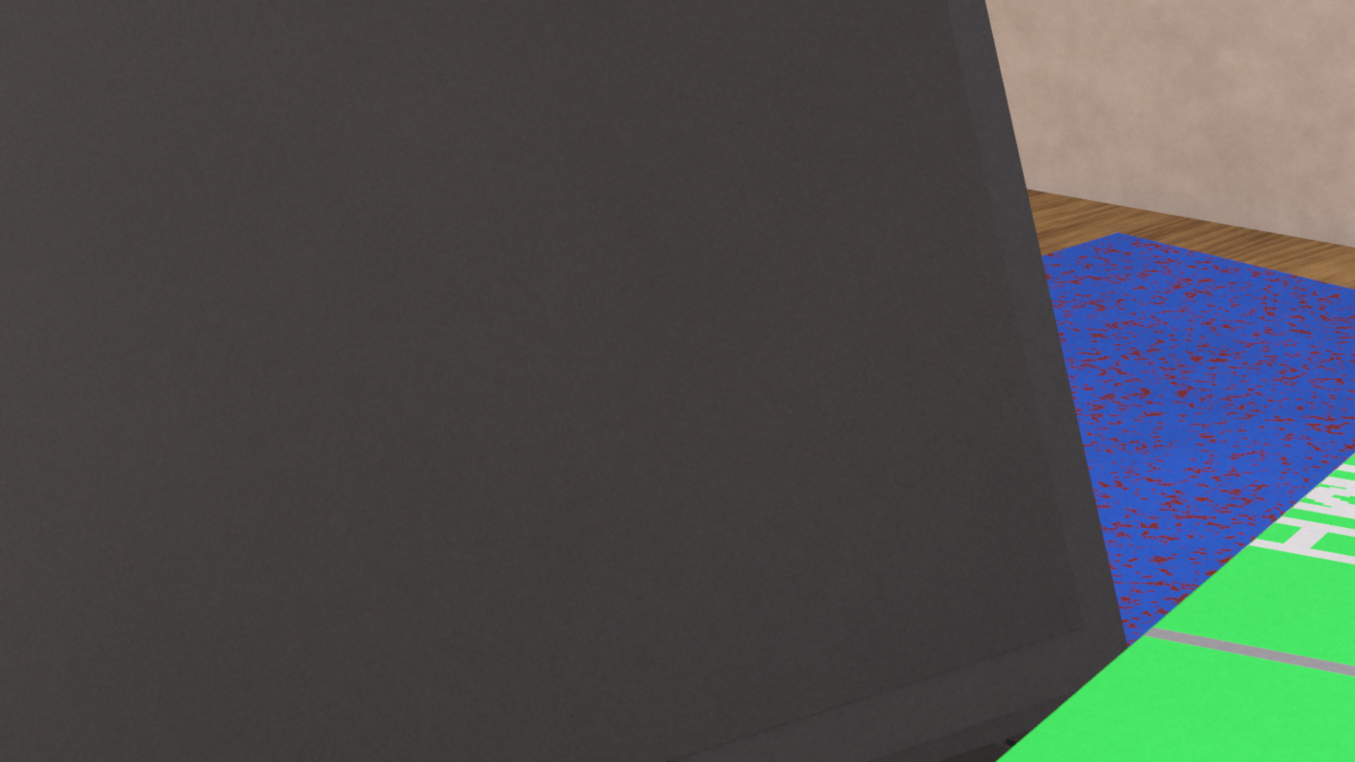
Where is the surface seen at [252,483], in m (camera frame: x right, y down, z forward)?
(-0.056, 0.014, 0.599)

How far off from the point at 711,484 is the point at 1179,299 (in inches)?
12.51

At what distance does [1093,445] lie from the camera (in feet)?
2.80

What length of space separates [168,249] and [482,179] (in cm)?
5.5

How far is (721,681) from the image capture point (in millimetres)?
649

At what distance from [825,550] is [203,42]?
12.7 centimetres

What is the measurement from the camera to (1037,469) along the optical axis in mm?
697

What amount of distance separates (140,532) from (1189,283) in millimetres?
420

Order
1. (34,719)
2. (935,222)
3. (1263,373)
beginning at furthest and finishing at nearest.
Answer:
(1263,373), (935,222), (34,719)

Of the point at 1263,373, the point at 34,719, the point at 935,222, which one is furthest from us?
the point at 1263,373

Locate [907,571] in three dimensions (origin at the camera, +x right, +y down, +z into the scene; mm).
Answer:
(34, 29, 676)

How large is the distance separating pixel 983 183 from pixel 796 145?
0.04 meters

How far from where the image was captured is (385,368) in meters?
0.62

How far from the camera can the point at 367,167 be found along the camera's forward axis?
2.030 ft

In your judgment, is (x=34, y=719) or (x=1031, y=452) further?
(x=1031, y=452)

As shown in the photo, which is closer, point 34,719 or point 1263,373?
point 34,719

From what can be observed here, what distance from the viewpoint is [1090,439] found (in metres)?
0.86

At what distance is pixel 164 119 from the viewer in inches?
23.52

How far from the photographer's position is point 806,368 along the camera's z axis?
668 millimetres

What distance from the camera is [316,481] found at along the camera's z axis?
60.7 centimetres

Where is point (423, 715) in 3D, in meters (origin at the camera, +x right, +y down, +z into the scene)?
(-0.034, 0.045, 0.613)

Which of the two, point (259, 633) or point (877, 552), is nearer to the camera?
point (259, 633)

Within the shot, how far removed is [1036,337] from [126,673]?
17.9 cm
